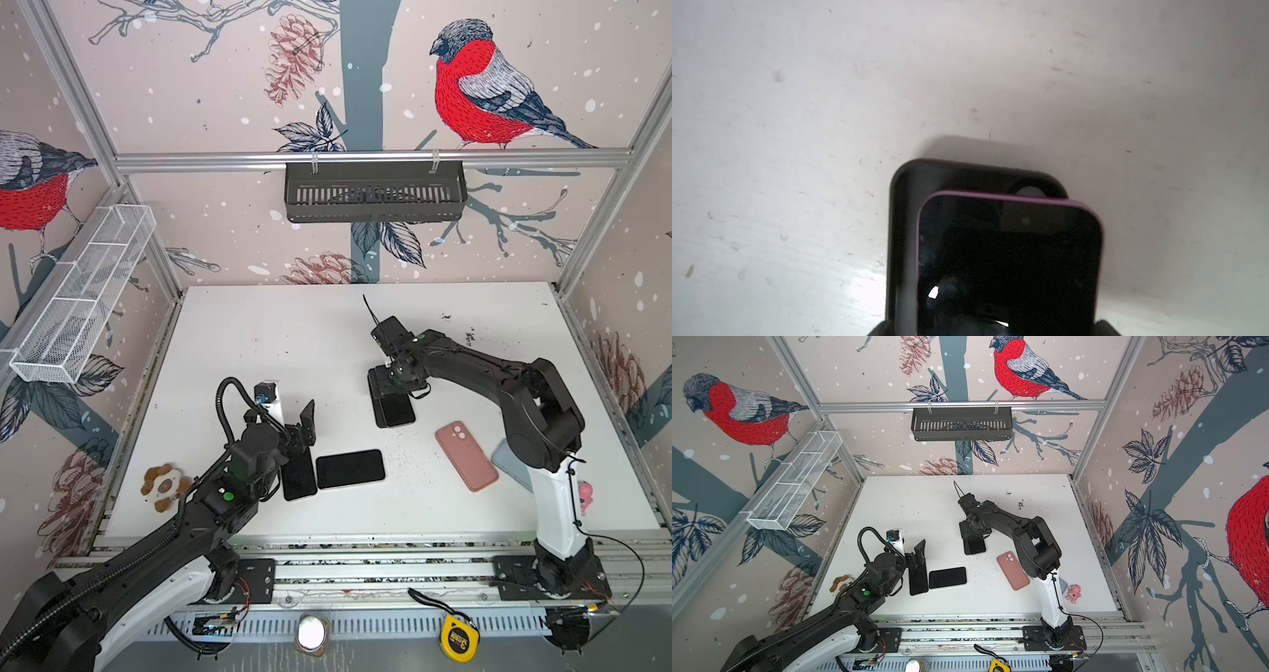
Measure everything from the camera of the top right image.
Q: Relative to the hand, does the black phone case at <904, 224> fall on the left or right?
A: left
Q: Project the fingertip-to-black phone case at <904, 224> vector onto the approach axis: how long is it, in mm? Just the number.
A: 28
